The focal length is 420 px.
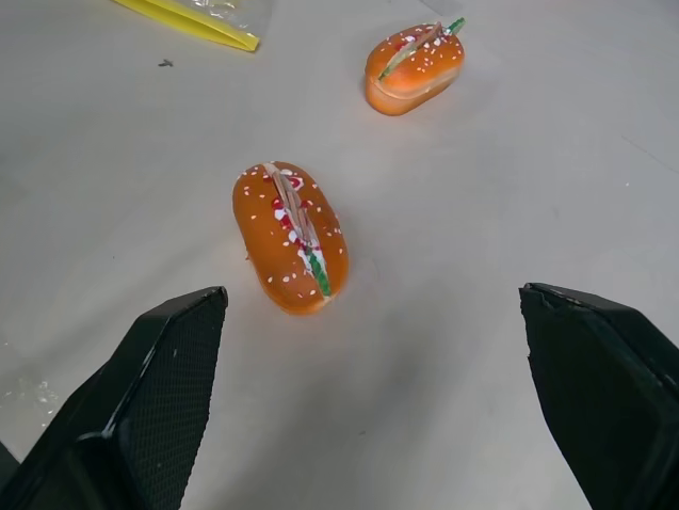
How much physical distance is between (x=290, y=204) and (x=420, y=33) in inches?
6.54

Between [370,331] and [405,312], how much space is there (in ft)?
0.070

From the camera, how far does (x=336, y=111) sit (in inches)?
10.81

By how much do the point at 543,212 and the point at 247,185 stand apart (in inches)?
7.23

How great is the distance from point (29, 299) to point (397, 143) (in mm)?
214

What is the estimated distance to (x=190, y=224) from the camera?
0.699 ft

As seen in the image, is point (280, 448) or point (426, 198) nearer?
point (280, 448)

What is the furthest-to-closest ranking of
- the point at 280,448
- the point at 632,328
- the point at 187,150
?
the point at 187,150 → the point at 280,448 → the point at 632,328

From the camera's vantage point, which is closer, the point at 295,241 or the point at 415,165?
the point at 295,241

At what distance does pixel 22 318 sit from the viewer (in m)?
0.174

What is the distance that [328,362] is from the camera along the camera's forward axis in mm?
192

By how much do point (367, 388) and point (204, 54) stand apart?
23.4 centimetres

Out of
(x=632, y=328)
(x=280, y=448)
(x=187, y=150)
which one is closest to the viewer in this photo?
(x=632, y=328)

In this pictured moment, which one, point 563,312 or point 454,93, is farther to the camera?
point 454,93

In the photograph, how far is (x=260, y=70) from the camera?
0.279 meters

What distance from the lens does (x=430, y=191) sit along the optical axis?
0.838ft

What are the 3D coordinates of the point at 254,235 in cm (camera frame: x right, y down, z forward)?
(-3.8, -0.9, 19.0)

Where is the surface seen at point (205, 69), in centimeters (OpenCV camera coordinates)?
(-8.6, -11.9, 26.8)

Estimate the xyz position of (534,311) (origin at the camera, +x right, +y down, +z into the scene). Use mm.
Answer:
(43, 12, 93)

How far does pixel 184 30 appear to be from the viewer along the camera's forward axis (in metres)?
0.283

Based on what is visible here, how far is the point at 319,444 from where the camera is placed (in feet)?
0.565

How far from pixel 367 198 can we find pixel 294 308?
0.086 m

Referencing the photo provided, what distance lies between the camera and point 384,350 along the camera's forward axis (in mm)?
199
